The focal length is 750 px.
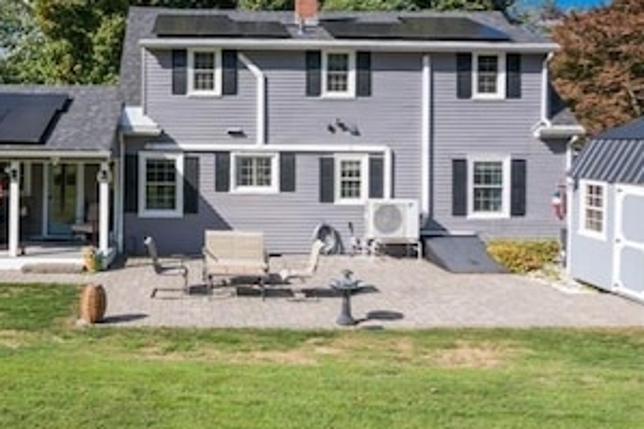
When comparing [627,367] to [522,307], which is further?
[522,307]

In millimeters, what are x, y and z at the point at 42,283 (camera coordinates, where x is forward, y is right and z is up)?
(13679, -5238, -1301)

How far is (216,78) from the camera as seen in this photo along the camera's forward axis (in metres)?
17.8

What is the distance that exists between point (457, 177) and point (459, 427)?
12.8 metres

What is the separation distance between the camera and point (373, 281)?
49.8 feet

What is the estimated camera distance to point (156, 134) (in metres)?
17.4

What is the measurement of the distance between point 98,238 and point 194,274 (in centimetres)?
354

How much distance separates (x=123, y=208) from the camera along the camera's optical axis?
1735cm

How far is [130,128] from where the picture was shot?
17129mm

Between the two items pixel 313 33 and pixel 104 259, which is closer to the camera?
pixel 104 259

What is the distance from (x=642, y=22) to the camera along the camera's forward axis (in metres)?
20.7

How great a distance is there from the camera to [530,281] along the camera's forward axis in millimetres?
15930

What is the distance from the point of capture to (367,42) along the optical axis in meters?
18.3

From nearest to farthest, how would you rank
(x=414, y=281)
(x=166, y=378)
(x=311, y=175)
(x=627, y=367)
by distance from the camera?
1. (x=166, y=378)
2. (x=627, y=367)
3. (x=414, y=281)
4. (x=311, y=175)

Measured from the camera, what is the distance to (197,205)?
1781 cm

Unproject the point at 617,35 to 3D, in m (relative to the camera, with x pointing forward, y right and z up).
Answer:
(21.52, 7.98, 4.97)

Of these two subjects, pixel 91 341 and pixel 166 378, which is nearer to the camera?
pixel 166 378

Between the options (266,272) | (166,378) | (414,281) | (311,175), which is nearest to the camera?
(166,378)

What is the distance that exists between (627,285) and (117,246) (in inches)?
402

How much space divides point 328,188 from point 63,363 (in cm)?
1092

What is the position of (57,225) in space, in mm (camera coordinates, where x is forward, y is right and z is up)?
(17789, -6476, -285)

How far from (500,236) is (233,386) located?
12771 millimetres

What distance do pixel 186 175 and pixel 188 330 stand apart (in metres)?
7.92
